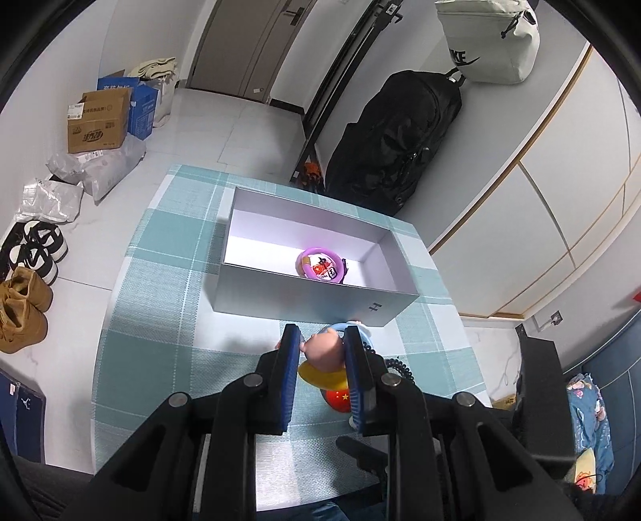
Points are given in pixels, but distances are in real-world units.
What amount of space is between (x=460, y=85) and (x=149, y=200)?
3.475ft

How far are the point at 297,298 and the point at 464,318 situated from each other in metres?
1.023

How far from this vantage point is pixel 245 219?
0.240 meters

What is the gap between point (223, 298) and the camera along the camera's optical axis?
7.14 inches

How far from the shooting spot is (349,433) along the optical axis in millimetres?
174

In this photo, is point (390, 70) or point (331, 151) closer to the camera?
point (390, 70)

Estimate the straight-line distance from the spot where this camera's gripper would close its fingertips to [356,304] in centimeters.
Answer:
9.1

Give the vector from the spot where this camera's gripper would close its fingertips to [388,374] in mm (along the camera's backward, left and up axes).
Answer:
(50, -25, -1)

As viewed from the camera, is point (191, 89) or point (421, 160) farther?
point (191, 89)

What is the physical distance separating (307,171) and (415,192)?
71.3cm

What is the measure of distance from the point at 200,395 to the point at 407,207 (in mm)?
618

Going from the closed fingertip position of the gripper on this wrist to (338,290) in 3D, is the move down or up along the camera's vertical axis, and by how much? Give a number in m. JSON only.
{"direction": "up", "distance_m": 0.021}

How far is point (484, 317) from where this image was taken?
1.036m

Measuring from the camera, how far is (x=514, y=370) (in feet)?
3.645

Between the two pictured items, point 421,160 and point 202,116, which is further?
point 202,116

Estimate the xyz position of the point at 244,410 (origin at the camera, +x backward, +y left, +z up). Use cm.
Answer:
(-6.3, 2.2, -4.1)

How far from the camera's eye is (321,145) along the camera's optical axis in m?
1.311

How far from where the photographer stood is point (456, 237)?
1.682 ft

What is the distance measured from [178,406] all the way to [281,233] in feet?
0.719

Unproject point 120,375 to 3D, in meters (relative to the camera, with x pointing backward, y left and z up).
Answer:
(-0.123, 0.143, -0.073)

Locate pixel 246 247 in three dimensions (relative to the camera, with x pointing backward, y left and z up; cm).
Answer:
(-25.2, 7.7, 2.7)

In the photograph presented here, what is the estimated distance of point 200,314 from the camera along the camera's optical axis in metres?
0.186

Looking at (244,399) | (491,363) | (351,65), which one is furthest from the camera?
(491,363)

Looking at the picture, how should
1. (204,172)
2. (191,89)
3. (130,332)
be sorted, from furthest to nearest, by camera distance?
(191,89) → (204,172) → (130,332)

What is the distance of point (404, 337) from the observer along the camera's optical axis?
0.884 ft

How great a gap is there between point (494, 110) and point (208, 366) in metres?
0.652

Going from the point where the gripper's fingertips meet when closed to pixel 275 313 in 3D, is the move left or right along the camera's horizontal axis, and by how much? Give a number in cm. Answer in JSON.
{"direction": "left", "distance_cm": 3.8}
